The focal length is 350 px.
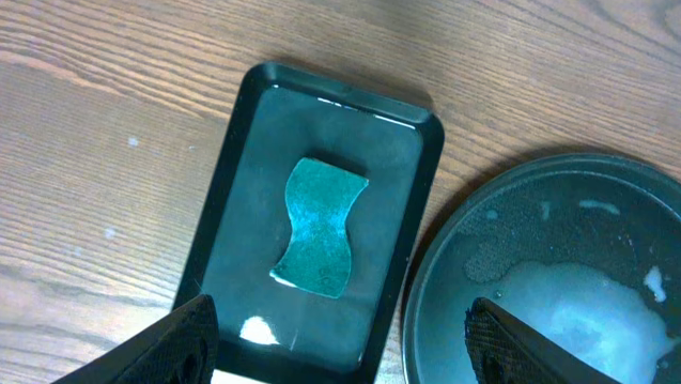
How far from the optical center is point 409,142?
0.346m

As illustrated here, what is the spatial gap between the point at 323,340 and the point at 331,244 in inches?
3.93

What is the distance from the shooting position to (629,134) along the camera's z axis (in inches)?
14.12

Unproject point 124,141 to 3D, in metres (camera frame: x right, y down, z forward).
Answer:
(-0.210, -0.049, 0.336)

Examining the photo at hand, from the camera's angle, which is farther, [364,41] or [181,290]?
[364,41]

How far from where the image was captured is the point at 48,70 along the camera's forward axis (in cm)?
33.6

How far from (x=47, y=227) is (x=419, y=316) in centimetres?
36.8

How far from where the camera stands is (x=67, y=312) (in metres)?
0.329

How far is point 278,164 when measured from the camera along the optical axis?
1.115 ft

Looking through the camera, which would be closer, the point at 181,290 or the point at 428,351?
the point at 181,290

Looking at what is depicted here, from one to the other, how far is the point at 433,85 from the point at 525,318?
0.825 ft

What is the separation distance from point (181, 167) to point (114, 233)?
0.294 ft

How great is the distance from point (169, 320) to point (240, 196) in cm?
26.8

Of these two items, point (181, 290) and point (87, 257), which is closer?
point (181, 290)

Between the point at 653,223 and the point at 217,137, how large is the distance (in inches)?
17.72

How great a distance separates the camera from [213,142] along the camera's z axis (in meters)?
0.340

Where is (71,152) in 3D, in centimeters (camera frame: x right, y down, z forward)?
(-26.1, -3.8, 33.4)

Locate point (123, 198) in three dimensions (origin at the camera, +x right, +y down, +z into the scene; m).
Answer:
(-0.210, 0.006, 0.334)

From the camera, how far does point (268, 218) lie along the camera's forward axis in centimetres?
33.7

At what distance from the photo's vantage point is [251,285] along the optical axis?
1.096 ft

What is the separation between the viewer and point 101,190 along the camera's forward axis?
0.334 metres
